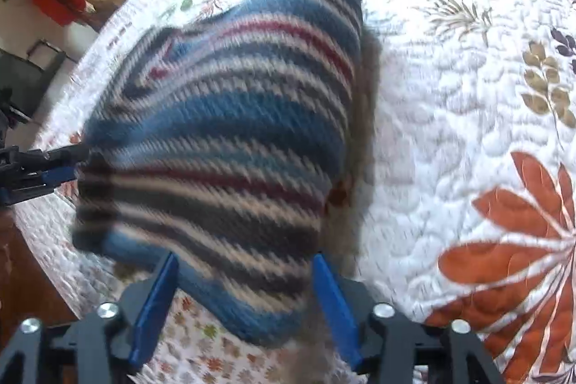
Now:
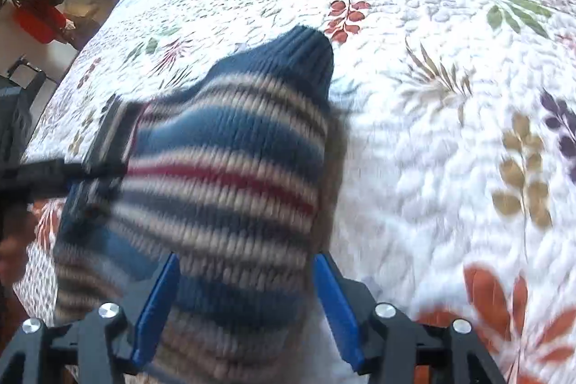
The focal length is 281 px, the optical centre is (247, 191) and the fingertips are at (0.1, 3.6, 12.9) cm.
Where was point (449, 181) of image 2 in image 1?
[483, 83]
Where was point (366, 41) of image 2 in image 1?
out of view
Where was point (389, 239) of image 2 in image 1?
[439, 126]
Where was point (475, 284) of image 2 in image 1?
[524, 168]
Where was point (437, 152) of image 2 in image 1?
[469, 61]
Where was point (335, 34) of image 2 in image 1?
out of view
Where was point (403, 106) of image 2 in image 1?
[434, 29]
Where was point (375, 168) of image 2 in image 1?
[417, 72]
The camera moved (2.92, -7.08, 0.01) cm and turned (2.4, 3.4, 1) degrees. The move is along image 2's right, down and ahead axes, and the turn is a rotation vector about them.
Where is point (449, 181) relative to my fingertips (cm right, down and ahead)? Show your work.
Match in image 1: (483, 83)
Lens distortion: too large to triangulate
Depth by eye ≈ 15.3 cm
Right of the camera ≈ 13.6 cm
Down from the camera ≈ -0.7 cm
From the fingertips = (right, down, depth) − fingertips = (13.6, -0.7, 15.3) − (0.1, 3.6, 12.9) = (13.5, -4.3, 2.4) cm
Between the fingers? no
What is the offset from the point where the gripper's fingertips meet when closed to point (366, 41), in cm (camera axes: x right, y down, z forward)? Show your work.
Match in image 1: out of view, so can't triangulate
Depth by eye ≈ 23.6 cm
Right of the camera ≈ 12.0 cm
Down from the camera ≈ -15.2 cm
From the fingertips = (right, down, depth) − fingertips = (12.0, -15.2, 23.6) − (0.1, 3.6, 12.9) = (11.9, -18.8, 10.7) cm
Between the fingers? no
